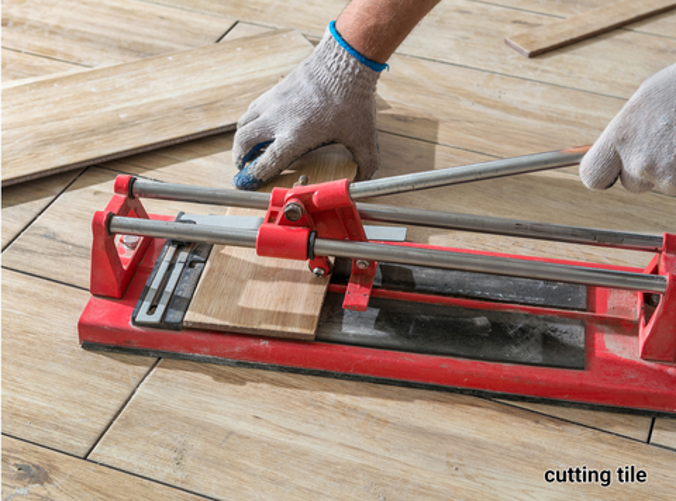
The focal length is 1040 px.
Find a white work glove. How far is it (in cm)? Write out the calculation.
Pixel: (311, 114)
Edges: (233, 180), (385, 65)
Apparent size = √((385 − 233)² + (180 − 65)²) = 191 px
True size ≈ 20.0 cm
Depth = focal length × true size / apparent size = 1040 × 20.0 / 191 = 108.9 cm
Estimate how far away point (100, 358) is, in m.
0.961
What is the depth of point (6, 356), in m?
0.962
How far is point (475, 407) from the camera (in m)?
0.926
